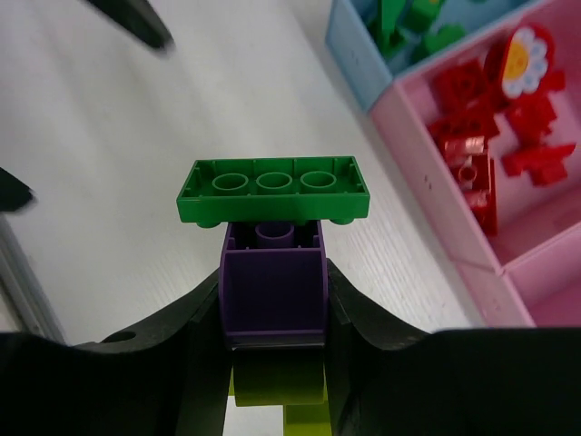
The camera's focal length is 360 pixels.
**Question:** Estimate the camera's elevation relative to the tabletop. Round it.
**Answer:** 31 centimetres

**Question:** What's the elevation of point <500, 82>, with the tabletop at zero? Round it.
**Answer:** 4 centimetres

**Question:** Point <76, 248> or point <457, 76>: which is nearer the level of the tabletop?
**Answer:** point <76, 248>

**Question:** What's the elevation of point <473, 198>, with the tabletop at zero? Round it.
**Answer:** 4 centimetres

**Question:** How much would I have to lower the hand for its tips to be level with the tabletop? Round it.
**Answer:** 16 centimetres

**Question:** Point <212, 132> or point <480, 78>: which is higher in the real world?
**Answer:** point <480, 78>

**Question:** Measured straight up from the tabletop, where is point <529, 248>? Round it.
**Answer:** 7 centimetres

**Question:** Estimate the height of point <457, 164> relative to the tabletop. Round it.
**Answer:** 4 centimetres

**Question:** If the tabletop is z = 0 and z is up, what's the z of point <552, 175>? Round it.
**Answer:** 2 centimetres

